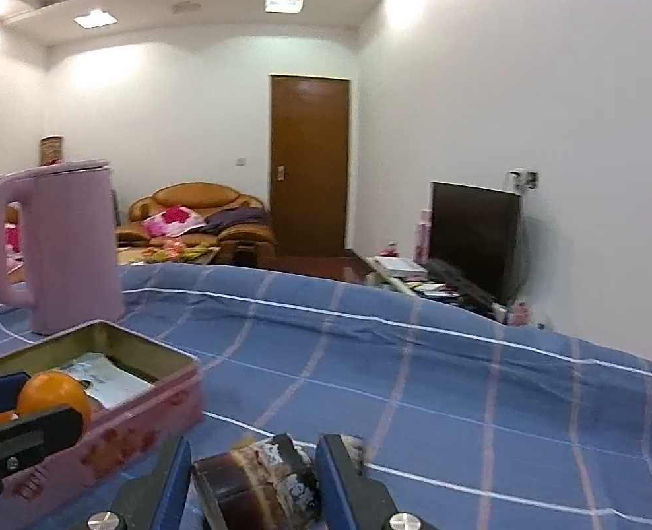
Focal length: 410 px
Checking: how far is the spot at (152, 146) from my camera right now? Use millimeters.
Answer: Roughly 4045 mm from the viewpoint.
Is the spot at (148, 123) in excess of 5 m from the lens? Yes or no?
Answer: No
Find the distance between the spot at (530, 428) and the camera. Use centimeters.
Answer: I'd estimate 31.0 cm.
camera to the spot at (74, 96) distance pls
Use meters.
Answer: 3.735 m, roughly.
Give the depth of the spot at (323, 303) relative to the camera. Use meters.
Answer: The depth is 0.442 m.
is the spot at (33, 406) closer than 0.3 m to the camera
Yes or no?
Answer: Yes
